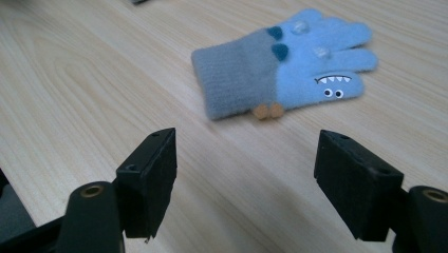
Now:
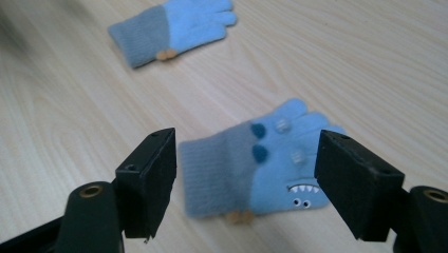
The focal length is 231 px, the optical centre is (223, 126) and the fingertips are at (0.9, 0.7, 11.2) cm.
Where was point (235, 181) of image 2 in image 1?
[257, 79]
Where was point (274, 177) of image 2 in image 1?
[299, 72]
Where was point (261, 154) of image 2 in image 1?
[282, 52]
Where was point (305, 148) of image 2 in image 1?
[328, 45]
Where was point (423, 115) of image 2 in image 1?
out of view
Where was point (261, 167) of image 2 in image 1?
[283, 64]
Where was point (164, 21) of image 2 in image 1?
out of view
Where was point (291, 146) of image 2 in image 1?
[312, 43]
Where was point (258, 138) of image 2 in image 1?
[276, 40]
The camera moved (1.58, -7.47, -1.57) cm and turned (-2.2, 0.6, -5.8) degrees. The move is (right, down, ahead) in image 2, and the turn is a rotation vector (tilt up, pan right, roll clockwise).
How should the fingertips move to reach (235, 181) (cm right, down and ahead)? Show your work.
Same point in image 1: (257, 79)
Lens distortion: small
With the camera's turn undone = (257, 79) rotated by (2.2, -0.6, 5.8) degrees = (260, 73)
Disparity in y = 73 - 181 = -108 px
Pixels from centre = 73 - 126 = -53 px
Depth = (focal length * move down - pixels from centre * move ahead) / disparity = (231 * (-7.47) - (-53) * (-1.57)) / (-108) = (-1725.57 - 83.21) / (-108) = -1808.78 / (-108) = 16.7 cm
Right of the camera = (x - centre x) * depth / focal length = (235 - 223) * 16.7 / 231 = 0.9 cm
Down from the camera = (y - centre y) * depth / focal length = (181 - 126) * 16.7 / 231 = 4.0 cm
Offset = (right, down, depth) - fingertips = (0.9, 4.0, 16.7) - (0.9, 0.7, 11.2) = (0.0, 3.3, 5.5) cm
Between the fingers? no
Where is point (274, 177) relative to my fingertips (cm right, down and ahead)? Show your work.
Same point in image 1: (299, 72)
Lens distortion: small
With the camera's turn undone = (299, 72) rotated by (2.2, -0.6, 5.8) degrees = (303, 71)
Disparity in y = 71 - 177 = -106 px
Pixels from centre = 71 - 126 = -55 px
Depth = (focal length * move down - pixels from centre * move ahead) / disparity = (231 * (-7.47) - (-55) * (-1.57)) / (-106) = (-1725.57 - 86.35) / (-106) = -1811.92 / (-106) = 17.1 cm
Right of the camera = (x - centre x) * depth / focal length = (274 - 223) * 17.1 / 231 = 3.8 cm
Down from the camera = (y - centre y) * depth / focal length = (177 - 126) * 17.1 / 231 = 3.8 cm
Offset = (right, down, depth) - fingertips = (3.8, 3.8, 17.1) - (0.9, 0.7, 11.2) = (2.9, 3.1, 5.9) cm
Between the fingers? no
